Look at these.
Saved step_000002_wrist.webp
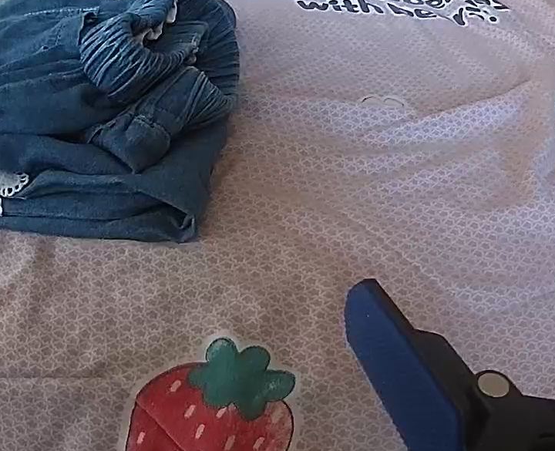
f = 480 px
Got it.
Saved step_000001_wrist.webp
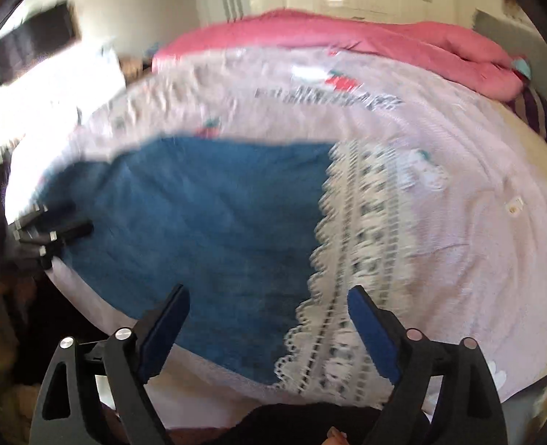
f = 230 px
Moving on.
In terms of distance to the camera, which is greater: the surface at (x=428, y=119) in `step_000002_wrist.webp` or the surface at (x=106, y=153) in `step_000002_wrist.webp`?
The surface at (x=428, y=119) in `step_000002_wrist.webp`.
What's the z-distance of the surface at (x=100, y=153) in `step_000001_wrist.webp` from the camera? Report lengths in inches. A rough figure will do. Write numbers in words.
Thirteen inches.
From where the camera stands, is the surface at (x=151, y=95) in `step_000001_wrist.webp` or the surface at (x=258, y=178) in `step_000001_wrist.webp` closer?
The surface at (x=258, y=178) in `step_000001_wrist.webp`.
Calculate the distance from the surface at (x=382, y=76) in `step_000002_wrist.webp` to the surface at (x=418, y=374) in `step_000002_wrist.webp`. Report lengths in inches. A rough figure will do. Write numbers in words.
Ten inches.
